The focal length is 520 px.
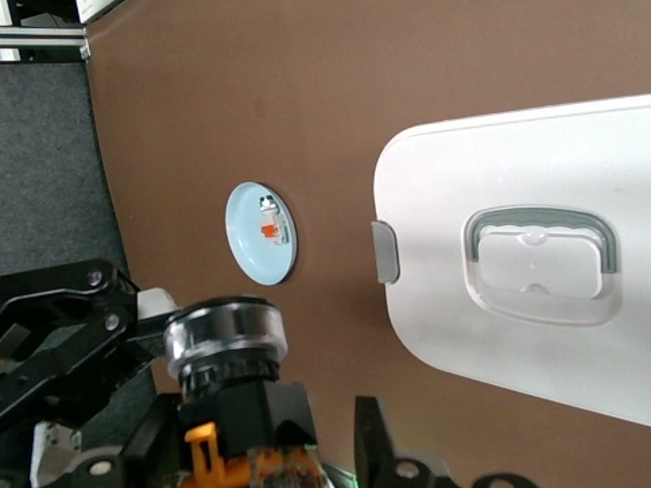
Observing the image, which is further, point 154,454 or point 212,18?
point 212,18

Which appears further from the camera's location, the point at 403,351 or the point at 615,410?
the point at 403,351

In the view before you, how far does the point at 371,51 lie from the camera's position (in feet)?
2.207

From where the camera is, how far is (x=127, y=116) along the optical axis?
3.955 ft

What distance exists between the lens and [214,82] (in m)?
0.929

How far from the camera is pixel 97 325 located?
0.600 ft

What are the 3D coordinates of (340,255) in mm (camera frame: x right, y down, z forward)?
(22, 17, 804)

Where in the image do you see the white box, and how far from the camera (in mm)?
(627,163), 357 mm

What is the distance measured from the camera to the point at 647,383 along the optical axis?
384mm

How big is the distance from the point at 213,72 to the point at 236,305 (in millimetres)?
856

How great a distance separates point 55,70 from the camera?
4.202 feet

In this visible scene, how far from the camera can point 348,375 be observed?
0.859m

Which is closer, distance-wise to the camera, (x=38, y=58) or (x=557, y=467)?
(x=557, y=467)

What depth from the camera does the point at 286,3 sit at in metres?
0.757

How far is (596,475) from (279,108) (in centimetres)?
64.7

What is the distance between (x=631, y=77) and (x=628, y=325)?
0.238 m

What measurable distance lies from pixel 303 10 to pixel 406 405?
0.593 metres

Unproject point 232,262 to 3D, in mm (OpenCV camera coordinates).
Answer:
(-184, 36, 1028)
